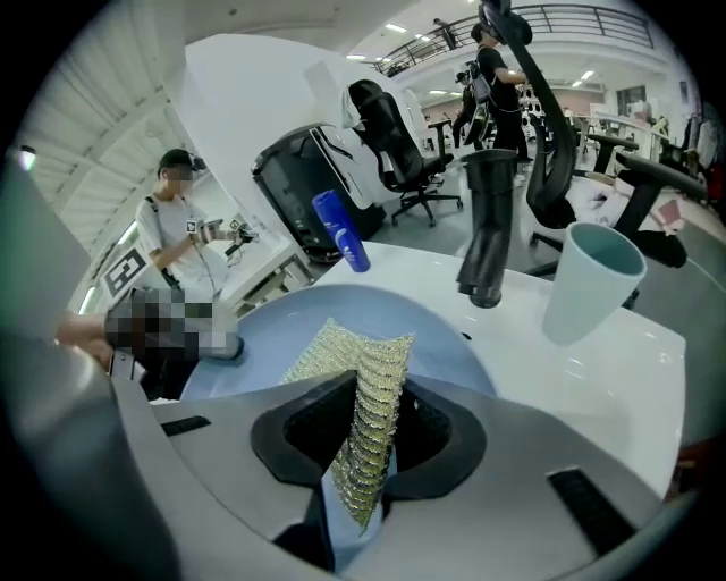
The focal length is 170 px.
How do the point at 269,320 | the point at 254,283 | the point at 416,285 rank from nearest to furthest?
the point at 269,320 → the point at 416,285 → the point at 254,283

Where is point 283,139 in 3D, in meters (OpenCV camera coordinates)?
(-0.590, -0.993, 0.838)

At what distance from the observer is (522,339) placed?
0.169 m

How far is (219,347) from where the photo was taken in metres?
0.119

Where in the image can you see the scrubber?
(366, 409)

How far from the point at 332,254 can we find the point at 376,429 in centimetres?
140.8

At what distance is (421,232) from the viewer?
51.32 inches

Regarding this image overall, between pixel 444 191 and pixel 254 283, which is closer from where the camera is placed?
pixel 254 283

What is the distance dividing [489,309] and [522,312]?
0.046m

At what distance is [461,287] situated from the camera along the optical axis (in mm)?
113

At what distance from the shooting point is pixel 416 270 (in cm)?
31.7

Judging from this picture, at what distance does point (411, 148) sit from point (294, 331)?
132.5 centimetres

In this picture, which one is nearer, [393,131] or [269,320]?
[269,320]

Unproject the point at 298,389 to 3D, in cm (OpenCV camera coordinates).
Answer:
(-3.7, 5.1, 7.6)

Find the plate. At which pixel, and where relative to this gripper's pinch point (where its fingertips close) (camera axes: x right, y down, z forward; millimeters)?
(261, 352), offset (-105, 11, 43)

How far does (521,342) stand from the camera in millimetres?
168

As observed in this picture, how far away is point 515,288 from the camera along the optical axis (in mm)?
205

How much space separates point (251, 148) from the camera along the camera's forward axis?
3.465 feet

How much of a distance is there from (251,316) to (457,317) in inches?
10.34
